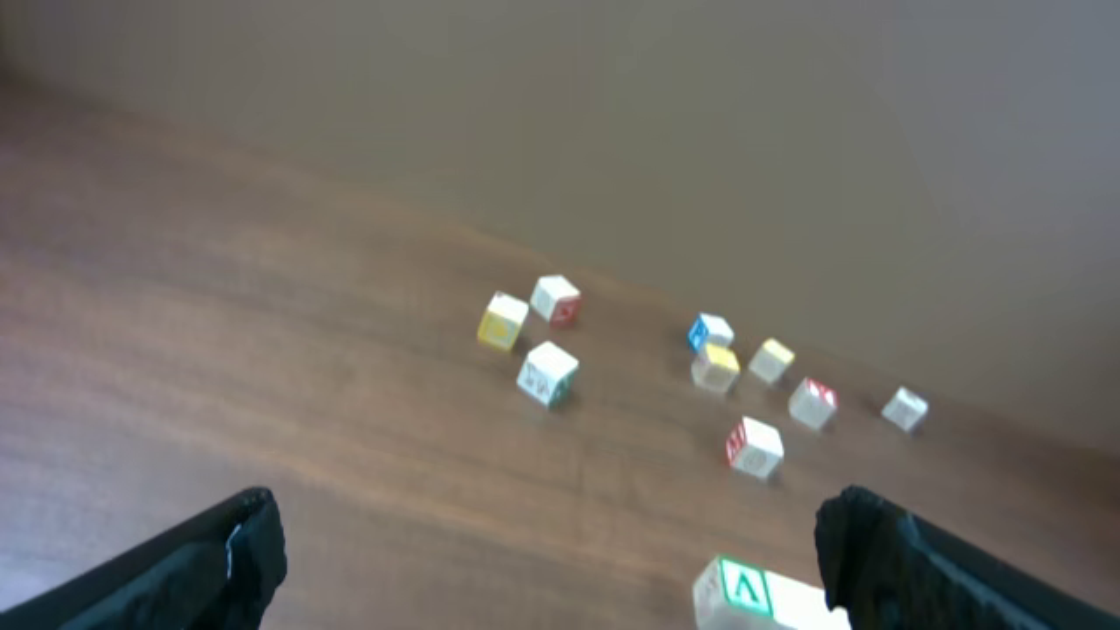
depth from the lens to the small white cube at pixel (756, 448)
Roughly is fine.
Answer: 42 centimetres.
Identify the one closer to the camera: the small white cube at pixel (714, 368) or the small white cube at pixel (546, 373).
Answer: The small white cube at pixel (546, 373).
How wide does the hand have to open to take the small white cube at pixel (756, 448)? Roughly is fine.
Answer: 4 centimetres.
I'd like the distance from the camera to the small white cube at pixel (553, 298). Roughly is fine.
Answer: 51 centimetres.
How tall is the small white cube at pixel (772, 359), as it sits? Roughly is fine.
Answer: 3 centimetres.
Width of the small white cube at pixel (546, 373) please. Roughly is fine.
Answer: 4 centimetres.
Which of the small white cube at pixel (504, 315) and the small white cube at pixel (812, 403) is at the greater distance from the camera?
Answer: The small white cube at pixel (812, 403).
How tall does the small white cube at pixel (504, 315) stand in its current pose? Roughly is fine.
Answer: 3 centimetres.
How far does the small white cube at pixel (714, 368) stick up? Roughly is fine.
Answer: 3 centimetres.
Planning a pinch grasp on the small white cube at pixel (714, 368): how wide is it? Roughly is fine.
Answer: 4 centimetres.
